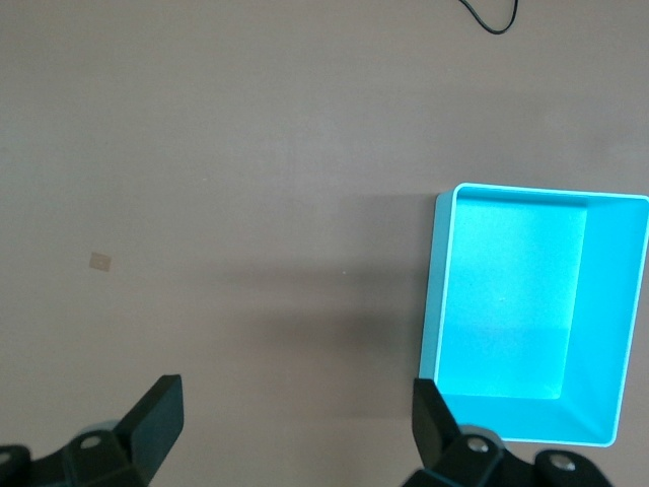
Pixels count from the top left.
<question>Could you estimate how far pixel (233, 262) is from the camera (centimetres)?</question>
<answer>around 56.2 cm</answer>
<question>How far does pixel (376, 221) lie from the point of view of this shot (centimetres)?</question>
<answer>around 55.9 cm</answer>
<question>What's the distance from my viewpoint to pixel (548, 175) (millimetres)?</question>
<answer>around 554 mm</answer>
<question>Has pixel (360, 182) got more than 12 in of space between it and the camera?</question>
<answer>yes</answer>
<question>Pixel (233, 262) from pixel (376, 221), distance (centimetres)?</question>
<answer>around 21.2 cm</answer>
